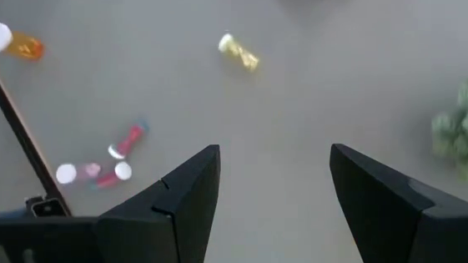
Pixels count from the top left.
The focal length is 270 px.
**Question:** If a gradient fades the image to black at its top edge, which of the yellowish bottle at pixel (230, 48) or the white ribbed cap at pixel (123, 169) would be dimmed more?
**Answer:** The yellowish bottle

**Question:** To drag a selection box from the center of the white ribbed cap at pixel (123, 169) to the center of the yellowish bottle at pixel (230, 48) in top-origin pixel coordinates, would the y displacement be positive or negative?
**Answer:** Negative

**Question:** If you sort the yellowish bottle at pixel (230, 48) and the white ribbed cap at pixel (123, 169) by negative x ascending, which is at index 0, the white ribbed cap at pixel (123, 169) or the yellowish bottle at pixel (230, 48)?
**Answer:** The yellowish bottle

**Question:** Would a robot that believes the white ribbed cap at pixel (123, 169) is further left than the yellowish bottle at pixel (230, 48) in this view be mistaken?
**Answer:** No

